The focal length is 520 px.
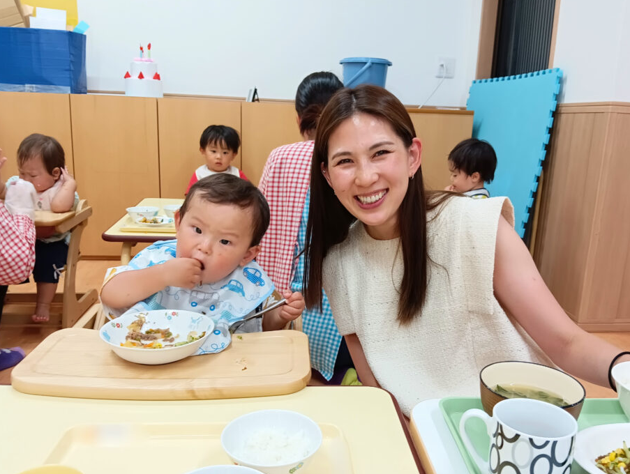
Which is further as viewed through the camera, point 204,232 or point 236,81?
point 236,81

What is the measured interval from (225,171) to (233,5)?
163 cm

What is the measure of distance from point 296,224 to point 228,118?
232cm

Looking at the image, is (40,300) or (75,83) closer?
(40,300)

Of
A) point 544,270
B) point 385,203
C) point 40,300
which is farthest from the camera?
point 544,270

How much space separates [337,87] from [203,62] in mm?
2849

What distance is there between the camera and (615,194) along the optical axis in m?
3.13

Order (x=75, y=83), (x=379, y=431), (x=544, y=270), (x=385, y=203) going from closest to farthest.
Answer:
1. (x=379, y=431)
2. (x=385, y=203)
3. (x=544, y=270)
4. (x=75, y=83)

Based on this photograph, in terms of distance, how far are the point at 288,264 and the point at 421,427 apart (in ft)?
5.63

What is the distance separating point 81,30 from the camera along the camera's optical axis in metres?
4.38

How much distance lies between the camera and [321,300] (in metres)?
1.36

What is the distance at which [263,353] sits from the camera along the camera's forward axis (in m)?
1.07

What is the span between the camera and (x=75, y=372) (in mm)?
957

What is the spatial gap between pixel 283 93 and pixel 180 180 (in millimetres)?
1311

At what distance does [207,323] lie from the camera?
1.13m

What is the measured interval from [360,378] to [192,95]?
13.6 feet

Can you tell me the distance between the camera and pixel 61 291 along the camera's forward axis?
11.7 feet

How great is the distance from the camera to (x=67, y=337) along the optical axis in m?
1.10

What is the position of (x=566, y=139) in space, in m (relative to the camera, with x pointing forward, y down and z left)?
(3.43, -0.64, -1.66)

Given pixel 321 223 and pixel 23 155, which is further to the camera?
pixel 23 155

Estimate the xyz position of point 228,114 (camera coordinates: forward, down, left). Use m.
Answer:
(4.43, -1.02, 0.72)

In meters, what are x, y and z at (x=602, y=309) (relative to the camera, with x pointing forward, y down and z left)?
(3.25, 0.46, -1.81)

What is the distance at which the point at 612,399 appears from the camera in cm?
90
